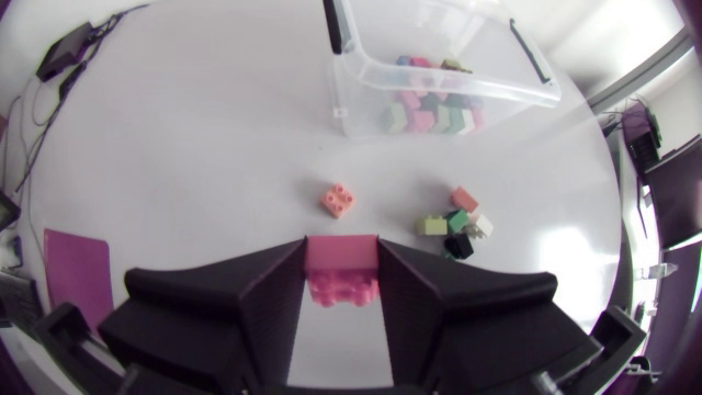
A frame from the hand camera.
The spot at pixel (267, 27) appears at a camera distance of 37.9 cm.
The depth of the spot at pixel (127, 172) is 27.7 cm.
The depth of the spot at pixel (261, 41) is 36.8 cm.
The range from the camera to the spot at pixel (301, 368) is 24.8 cm.
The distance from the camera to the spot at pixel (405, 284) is 6.6 cm.
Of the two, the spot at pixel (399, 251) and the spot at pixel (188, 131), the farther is the spot at pixel (188, 131).
